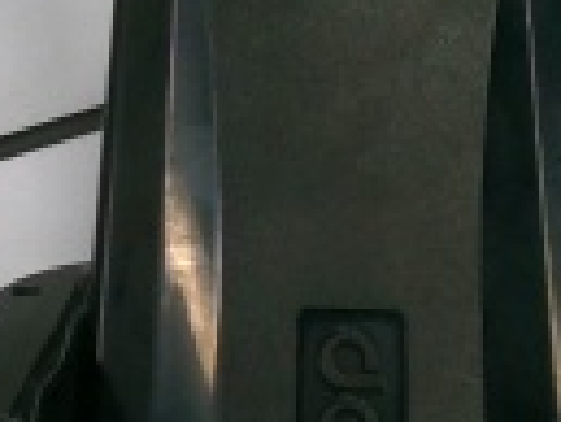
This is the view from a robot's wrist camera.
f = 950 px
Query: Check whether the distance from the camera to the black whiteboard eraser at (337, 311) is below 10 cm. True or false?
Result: true
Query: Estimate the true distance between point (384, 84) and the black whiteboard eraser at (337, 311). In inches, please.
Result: 0.8 in
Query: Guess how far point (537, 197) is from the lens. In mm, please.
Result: 84 mm
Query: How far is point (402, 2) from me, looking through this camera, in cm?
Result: 8.9 cm
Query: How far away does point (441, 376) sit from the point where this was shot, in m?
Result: 0.078 m
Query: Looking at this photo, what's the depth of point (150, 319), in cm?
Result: 7.9 cm
